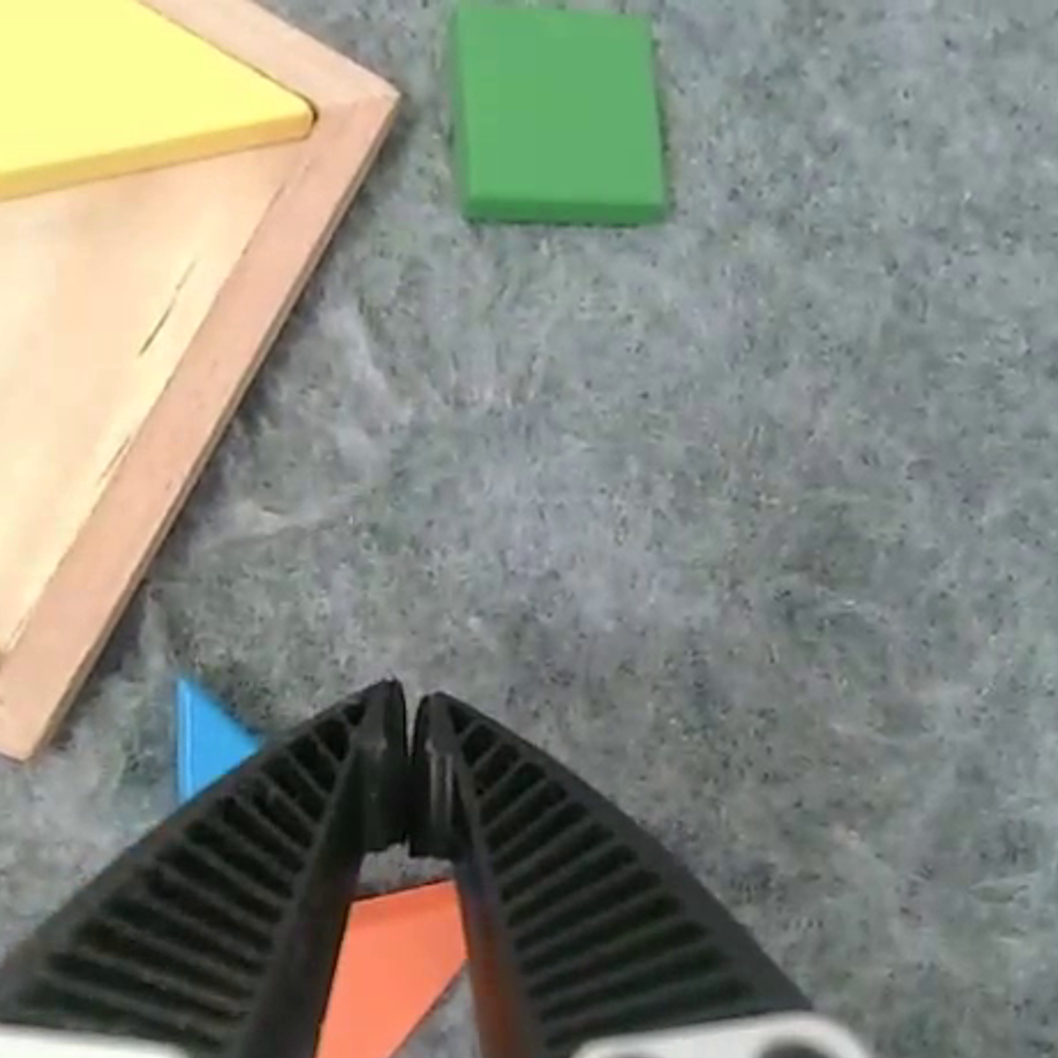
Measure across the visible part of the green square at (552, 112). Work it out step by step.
True size ≈ 3.7 cm
Edge pixels: (450, 112), (660, 112)
Size in pixels = 660 - 450 = 210 px
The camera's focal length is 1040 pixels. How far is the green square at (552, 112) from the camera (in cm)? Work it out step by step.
Depth = focal length × true size / size in pixels = 1040 × 3.7 / 210 = 18.3 cm
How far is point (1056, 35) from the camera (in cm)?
21.4
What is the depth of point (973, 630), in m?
0.19
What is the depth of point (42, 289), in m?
0.17
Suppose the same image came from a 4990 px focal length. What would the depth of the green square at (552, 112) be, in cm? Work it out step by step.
Depth = focal length × true size / size in pixels = 4990 × 3.7 / 210 = 87.9 cm
